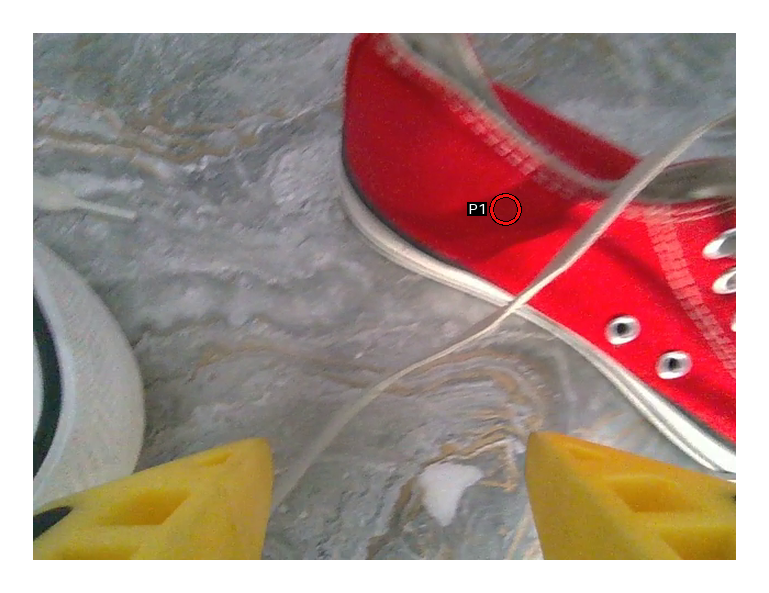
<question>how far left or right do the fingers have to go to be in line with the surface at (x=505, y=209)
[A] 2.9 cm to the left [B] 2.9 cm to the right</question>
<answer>[B] 2.9 cm to the right</answer>
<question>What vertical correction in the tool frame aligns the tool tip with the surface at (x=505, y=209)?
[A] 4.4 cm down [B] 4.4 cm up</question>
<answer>[B] 4.4 cm up</answer>
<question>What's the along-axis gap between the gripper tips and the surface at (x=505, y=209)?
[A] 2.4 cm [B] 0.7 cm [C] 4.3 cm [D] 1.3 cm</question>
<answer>[C] 4.3 cm</answer>
